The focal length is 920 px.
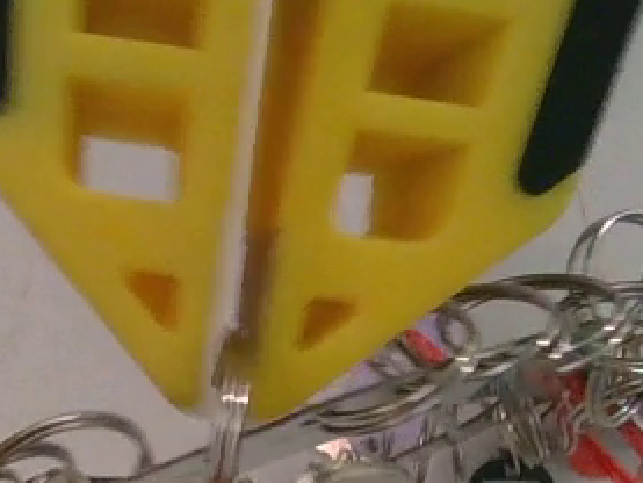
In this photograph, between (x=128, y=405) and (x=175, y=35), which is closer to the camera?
(x=175, y=35)

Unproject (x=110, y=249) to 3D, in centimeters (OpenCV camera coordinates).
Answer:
(-1.9, 0.1, 8.1)

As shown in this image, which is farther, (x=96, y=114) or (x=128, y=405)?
(x=128, y=405)

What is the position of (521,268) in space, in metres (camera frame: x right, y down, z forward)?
(0.056, 0.008, 0.268)

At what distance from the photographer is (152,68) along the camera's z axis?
0.076m

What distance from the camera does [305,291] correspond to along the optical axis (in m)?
0.084

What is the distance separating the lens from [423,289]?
8.6 centimetres

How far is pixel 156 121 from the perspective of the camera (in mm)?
83

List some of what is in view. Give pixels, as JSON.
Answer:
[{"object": "metal ring", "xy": [235, 351]}]

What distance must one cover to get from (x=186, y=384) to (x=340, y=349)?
15 millimetres

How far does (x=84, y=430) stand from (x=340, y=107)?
0.736 feet

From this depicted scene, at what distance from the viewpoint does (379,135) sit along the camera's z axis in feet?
0.268

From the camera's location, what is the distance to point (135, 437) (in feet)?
0.886

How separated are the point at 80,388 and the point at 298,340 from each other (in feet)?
0.695

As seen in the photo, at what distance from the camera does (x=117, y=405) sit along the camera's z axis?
27.9cm

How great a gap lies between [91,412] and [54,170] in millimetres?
210

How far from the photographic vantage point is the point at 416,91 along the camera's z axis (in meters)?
0.091

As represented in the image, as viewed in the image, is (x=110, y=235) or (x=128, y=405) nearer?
(x=110, y=235)
